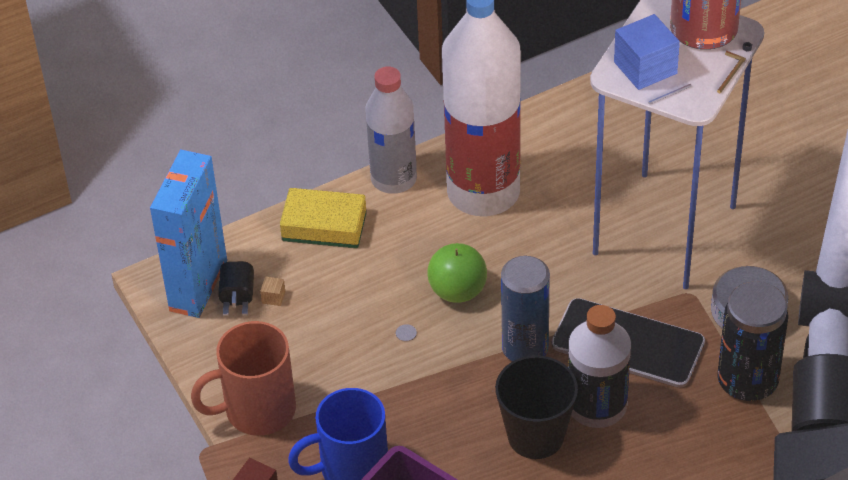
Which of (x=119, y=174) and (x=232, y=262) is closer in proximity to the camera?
(x=232, y=262)

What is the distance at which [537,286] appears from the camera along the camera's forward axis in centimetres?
239.7

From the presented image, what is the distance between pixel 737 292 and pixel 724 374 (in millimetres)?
108

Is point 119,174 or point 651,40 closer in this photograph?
point 651,40

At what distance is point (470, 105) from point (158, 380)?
3.351 feet

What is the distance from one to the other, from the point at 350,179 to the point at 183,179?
29.6 cm

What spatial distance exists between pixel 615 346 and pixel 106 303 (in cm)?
129.6

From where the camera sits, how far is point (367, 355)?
251.2cm

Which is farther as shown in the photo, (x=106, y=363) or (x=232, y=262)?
(x=106, y=363)

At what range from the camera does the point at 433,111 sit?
3.69 metres

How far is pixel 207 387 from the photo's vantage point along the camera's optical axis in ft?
8.17

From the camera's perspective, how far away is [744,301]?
2372 mm

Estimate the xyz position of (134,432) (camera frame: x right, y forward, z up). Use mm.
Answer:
(-427, 3283, -284)

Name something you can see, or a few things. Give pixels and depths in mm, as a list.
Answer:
- charger (236, 285): 2542 mm
- hex key (733, 71): 2374 mm

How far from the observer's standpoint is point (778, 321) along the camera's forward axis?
235.5 cm

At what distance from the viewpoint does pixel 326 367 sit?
8.209 feet

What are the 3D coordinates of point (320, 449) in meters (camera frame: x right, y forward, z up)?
(-0.110, 2.365, -0.223)

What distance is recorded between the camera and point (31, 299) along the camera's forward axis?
3457 mm
